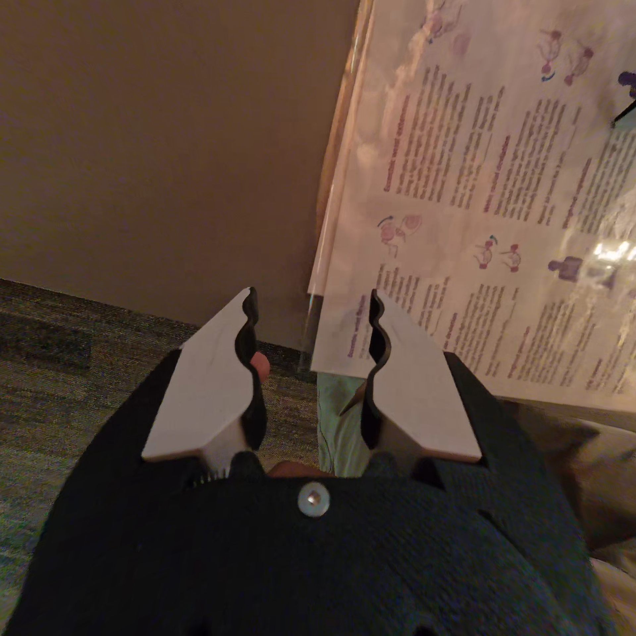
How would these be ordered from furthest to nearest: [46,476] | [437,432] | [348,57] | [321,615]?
1. [46,476]
2. [348,57]
3. [437,432]
4. [321,615]

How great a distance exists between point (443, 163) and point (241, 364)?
0.149 meters

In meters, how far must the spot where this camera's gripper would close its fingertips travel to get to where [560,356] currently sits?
0.171

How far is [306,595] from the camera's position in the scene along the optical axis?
0.040m

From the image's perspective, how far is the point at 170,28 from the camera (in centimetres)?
12.5

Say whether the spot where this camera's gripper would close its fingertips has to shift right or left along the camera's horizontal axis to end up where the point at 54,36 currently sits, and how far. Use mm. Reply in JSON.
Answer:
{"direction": "left", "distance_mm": 121}

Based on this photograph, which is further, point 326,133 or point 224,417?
point 326,133

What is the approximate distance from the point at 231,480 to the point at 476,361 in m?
0.174

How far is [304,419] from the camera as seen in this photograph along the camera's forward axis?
3.239 ft

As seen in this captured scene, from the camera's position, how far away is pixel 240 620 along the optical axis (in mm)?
38

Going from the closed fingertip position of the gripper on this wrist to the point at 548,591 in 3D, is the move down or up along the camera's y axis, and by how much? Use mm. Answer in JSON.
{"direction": "down", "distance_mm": 56}

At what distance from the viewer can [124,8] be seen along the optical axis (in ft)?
0.400

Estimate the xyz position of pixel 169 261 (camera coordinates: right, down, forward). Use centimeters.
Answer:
(-8.4, -3.2, 15.1)

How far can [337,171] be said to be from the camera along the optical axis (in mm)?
145

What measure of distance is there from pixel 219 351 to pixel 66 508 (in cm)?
4.9

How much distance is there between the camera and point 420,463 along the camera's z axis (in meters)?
0.063

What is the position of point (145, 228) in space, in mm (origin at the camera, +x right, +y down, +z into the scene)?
(-94, -49, 146)

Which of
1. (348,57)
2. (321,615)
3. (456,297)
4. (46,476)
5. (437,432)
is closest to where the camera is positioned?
(321,615)

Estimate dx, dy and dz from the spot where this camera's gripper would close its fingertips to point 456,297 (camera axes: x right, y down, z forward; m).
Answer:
(0.086, 0.002, 0.013)

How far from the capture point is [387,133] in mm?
141

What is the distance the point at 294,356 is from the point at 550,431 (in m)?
0.724

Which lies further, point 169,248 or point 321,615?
point 169,248

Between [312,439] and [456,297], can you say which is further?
[312,439]

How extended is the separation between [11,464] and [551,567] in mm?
1540

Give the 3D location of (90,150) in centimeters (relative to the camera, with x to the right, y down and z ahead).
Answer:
(-11.5, -8.5, 13.5)

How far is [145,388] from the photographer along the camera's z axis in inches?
3.06

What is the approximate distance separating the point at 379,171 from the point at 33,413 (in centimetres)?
133.4
